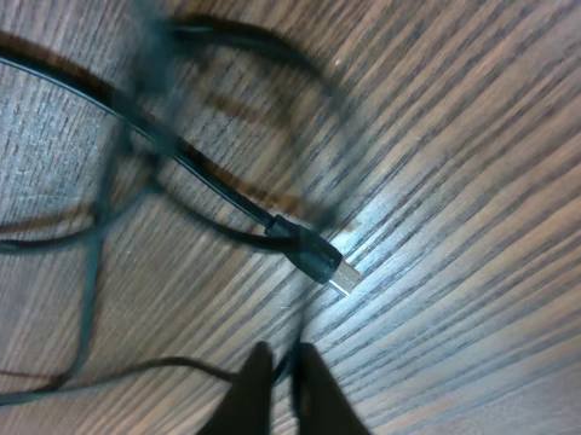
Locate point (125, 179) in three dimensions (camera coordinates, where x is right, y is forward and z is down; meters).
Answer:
(-0.043, 0.101, -0.010)

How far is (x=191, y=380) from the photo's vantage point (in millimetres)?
169

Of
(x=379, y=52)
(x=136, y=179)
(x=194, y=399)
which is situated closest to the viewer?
(x=379, y=52)

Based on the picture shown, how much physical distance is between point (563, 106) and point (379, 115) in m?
0.039

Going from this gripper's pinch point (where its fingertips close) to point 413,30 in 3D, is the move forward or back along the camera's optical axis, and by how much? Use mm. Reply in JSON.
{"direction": "back", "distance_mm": 19}

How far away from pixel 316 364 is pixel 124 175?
0.066m

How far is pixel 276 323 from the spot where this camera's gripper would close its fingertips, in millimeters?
44

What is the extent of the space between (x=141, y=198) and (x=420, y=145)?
73 mm

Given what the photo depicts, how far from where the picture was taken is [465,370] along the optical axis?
15.5cm

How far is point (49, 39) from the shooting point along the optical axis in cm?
7.9

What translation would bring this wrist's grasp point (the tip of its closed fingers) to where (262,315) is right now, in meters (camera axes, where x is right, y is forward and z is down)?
(-0.009, 0.042, 0.000)

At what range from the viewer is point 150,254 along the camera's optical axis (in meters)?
0.119

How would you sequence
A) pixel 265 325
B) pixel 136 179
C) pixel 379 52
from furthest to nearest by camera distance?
1. pixel 265 325
2. pixel 136 179
3. pixel 379 52

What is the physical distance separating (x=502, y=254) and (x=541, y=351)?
0.193 feet

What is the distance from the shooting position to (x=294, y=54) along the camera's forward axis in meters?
0.079

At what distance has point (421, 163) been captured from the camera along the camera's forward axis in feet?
0.311

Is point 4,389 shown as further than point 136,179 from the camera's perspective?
Yes

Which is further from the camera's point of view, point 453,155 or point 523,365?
point 523,365

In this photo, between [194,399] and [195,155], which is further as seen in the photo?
[194,399]

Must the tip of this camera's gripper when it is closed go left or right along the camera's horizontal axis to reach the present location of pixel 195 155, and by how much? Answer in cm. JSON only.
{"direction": "left", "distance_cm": 2.2}

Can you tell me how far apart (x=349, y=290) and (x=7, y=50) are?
0.107 m

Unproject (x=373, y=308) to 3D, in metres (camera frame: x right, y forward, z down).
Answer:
(0.028, 0.132, 0.031)

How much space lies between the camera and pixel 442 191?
0.100 m

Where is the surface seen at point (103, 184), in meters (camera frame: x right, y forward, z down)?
(-0.049, 0.102, -0.009)

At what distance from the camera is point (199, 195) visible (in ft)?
0.339

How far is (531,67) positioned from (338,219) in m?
0.055

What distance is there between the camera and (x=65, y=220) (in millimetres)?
111
